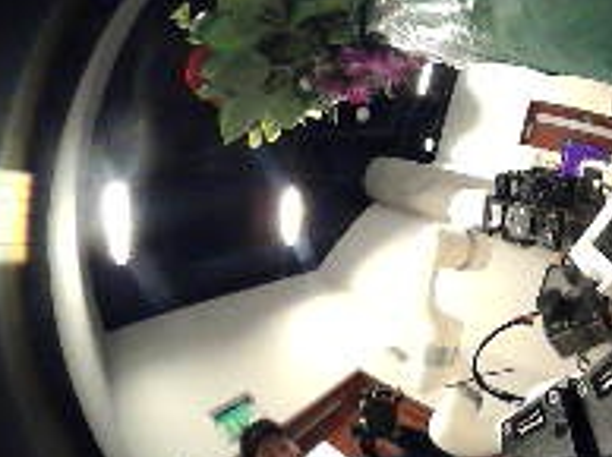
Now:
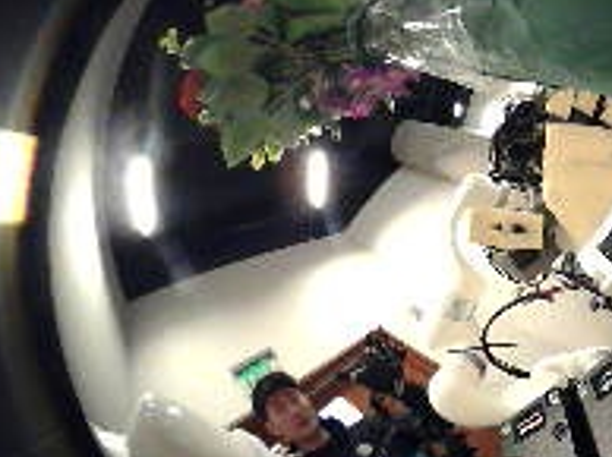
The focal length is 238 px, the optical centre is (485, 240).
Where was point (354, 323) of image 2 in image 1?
[333, 365]
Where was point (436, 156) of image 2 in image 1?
[410, 191]
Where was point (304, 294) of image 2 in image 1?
[280, 336]
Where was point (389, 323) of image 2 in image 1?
[369, 364]
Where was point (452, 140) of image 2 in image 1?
[425, 175]
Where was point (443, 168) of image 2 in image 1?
[417, 204]
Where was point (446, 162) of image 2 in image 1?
[420, 197]
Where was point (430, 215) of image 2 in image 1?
[406, 251]
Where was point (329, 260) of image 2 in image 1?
[304, 299]
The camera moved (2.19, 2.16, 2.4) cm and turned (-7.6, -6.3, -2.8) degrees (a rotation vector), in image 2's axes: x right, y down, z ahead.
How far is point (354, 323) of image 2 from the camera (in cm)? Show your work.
Same point in image 1: (333, 365)
Lens distortion: too large to triangulate
Depth by eye ≈ 149.3 cm
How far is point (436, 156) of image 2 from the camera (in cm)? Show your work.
Same point in image 1: (410, 191)
Lens distortion: small
Corrected for the turn = (410, 191) rotated by (7.6, 6.3, 2.8) degrees = (439, 156)
Shift in x = 439 - 436 = 3 px, too small to triangulate
Depth by eye ≈ 267.9 cm
